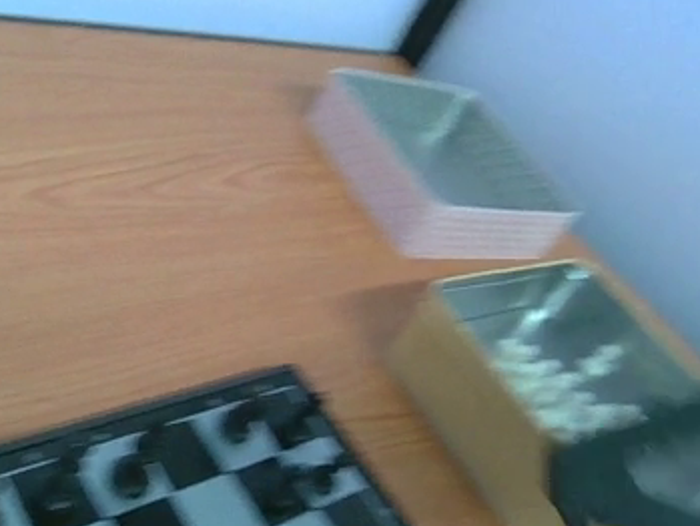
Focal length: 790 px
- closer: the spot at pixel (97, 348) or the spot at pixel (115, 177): The spot at pixel (97, 348).
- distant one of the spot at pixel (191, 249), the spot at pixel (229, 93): The spot at pixel (229, 93).
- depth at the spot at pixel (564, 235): 75.3 cm.
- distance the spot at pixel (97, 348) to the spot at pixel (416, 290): 25.2 cm.
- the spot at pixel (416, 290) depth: 56.5 cm.
